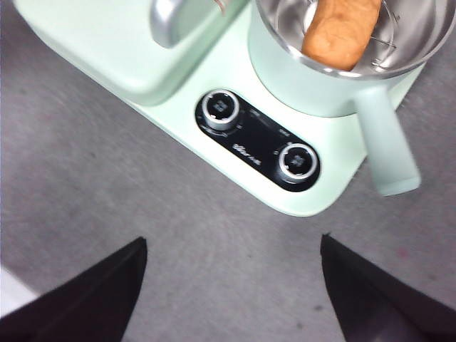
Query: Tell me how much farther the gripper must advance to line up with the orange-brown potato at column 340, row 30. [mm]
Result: Around 156 mm to go.
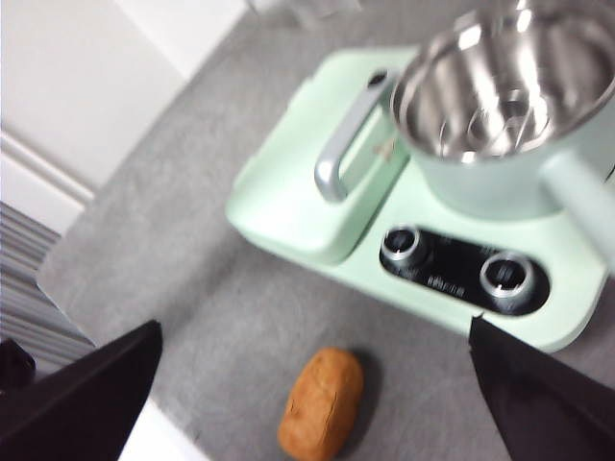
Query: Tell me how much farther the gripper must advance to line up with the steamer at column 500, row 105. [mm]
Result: Around 264 mm to go.
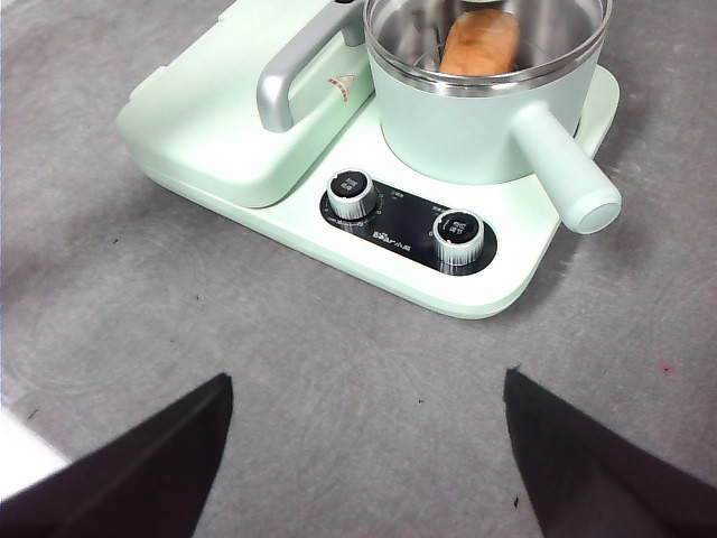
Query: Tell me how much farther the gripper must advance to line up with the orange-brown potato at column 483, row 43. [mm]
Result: Around 247 mm to go.
